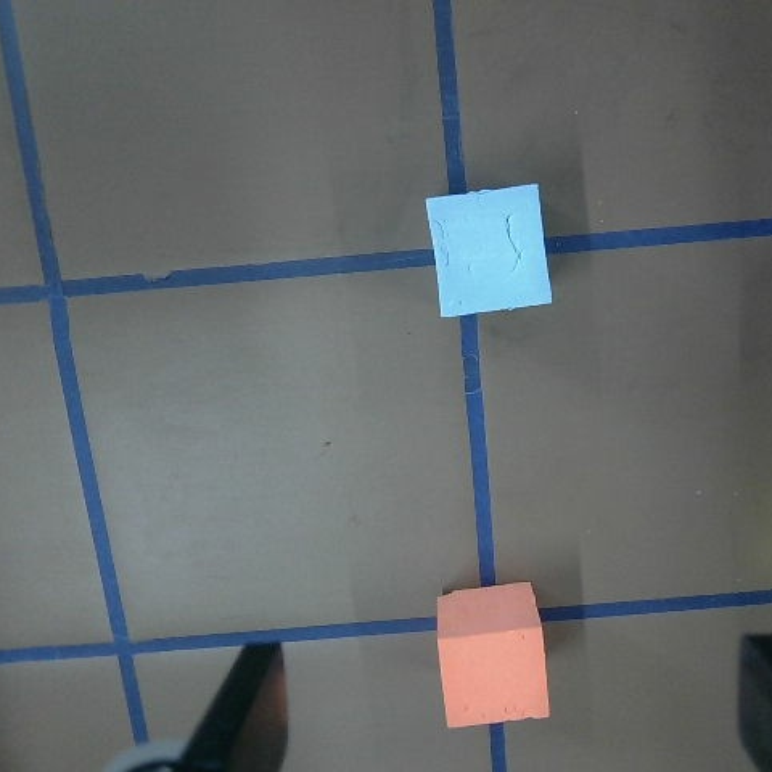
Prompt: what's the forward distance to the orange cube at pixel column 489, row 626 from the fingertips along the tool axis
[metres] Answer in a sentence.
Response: Along the gripper's pointing direction, the orange cube at pixel column 489, row 626 lies ahead of the fingertips by 0.266 m.

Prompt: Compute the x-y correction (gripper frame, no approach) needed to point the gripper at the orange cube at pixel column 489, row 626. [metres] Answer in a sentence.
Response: To line the gripper up with the orange cube at pixel column 489, row 626 in its own frame, it should move 0.009 m to the right and 0.113 m down.

